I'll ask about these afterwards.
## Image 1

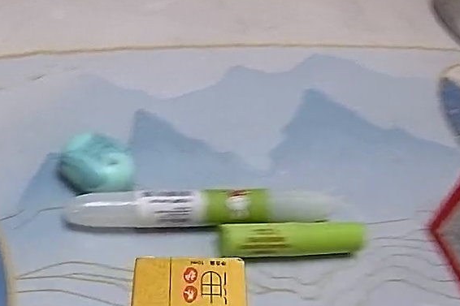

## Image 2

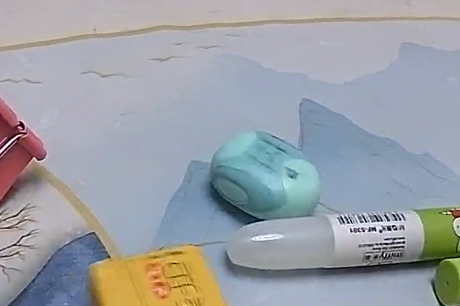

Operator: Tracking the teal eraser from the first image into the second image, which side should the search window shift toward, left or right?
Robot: right
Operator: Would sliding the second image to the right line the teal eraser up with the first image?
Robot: no
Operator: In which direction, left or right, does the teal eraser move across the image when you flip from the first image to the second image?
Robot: right
